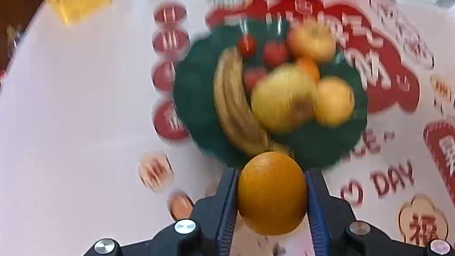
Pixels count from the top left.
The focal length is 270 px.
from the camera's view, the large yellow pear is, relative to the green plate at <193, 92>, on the right.
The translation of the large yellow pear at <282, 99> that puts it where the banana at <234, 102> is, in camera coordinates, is 48 millimetres left, 3 millimetres down and 25 millimetres forward.
